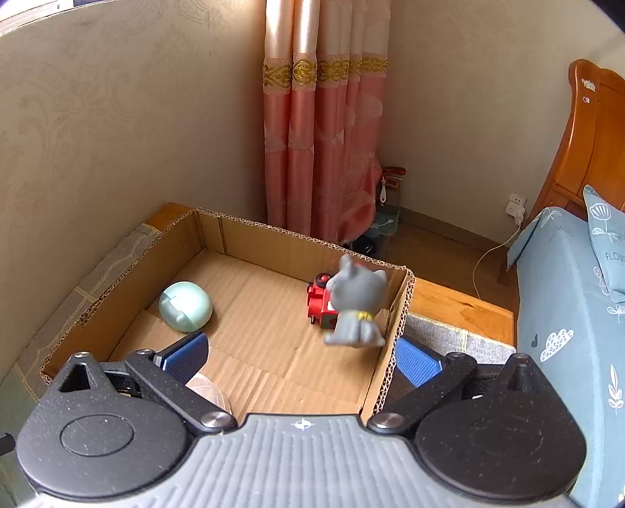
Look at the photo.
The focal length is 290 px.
The depth of pixel [447, 280] is 43 inches.
Straight-line distance, pixel [441, 216] to pixel [522, 290]: 21 inches.
The camera is separated from pixel [242, 44] by 17 inches.
In this photo, of pixel [441, 216] and pixel [522, 290], the one closer to the camera is pixel [522, 290].
The camera sees pixel [347, 354] at a depth of 10 inches.
